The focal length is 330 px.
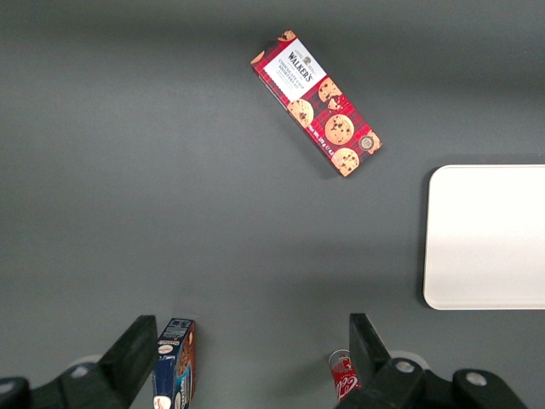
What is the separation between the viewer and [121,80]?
0.57 metres

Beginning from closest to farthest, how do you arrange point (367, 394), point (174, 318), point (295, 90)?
point (367, 394), point (295, 90), point (174, 318)

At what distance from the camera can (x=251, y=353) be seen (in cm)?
63.9

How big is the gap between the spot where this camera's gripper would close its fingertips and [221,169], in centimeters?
44.9

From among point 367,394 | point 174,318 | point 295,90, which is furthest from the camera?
point 174,318

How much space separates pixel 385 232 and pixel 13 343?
0.74 m

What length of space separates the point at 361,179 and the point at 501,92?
0.926 feet

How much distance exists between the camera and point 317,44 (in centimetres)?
55.8

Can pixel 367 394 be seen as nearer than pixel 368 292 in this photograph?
Yes

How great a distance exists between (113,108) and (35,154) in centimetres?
16.6

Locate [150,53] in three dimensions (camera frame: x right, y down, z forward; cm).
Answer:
(-21.2, -26.5, 56.0)

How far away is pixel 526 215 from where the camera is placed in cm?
59.6

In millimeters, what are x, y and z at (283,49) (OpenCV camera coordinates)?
(13, -255, 527)

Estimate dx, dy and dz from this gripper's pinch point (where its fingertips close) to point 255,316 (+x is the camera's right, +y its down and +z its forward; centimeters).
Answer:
(-2.4, 15.2, 46.5)

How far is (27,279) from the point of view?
24.42 inches

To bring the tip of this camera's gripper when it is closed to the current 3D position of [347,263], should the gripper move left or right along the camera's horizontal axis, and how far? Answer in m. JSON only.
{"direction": "right", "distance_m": 0.145}

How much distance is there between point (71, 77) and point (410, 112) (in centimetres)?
59.2

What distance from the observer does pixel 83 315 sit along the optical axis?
0.63 meters

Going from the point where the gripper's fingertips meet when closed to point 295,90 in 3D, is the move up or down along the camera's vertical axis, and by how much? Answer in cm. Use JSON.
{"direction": "up", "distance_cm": 24.5}

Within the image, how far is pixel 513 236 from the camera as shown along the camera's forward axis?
60.2 cm

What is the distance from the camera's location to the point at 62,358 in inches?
25.37

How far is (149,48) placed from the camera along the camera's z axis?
559mm

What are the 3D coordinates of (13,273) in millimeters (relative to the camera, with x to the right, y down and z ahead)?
(-493, 122, 618)

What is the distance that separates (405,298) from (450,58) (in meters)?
0.43

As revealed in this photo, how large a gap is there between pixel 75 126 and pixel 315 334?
1.901 feet

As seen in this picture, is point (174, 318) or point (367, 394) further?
point (174, 318)

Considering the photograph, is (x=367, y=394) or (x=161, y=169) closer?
(x=367, y=394)
